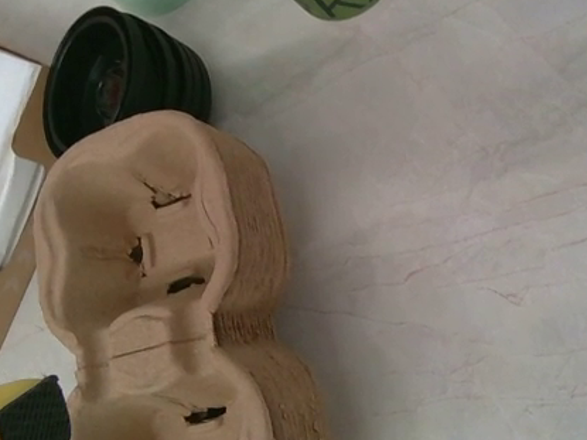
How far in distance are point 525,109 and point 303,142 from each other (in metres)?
0.127

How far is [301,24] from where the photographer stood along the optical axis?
0.348 metres

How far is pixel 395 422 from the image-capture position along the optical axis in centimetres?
28.1

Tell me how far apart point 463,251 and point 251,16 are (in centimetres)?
20.9

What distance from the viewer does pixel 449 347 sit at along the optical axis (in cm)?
27.5

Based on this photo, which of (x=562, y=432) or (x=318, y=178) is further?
(x=318, y=178)

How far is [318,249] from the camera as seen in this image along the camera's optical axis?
1.035ft

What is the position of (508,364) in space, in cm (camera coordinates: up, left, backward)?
(-6.9, -10.3, -26.1)

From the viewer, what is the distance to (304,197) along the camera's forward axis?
326 millimetres

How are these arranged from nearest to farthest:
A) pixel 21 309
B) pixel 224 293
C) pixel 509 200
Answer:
pixel 224 293
pixel 509 200
pixel 21 309

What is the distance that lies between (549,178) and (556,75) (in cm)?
5.5

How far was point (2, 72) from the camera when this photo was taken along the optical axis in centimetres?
37.3

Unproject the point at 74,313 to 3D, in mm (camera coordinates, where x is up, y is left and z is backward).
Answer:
(-43, 100, -264)

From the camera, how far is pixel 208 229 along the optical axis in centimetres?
23.9

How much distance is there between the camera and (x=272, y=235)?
10.43 inches

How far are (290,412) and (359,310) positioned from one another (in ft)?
0.284

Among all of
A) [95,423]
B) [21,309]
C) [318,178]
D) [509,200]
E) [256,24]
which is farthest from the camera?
[21,309]

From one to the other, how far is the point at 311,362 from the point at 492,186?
0.443 feet

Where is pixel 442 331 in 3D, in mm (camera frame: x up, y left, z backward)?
(-56, -75, -278)

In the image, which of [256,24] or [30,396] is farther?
[256,24]

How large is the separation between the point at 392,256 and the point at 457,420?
0.284 feet

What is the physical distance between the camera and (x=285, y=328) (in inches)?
12.46

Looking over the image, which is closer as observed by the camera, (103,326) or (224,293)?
(224,293)
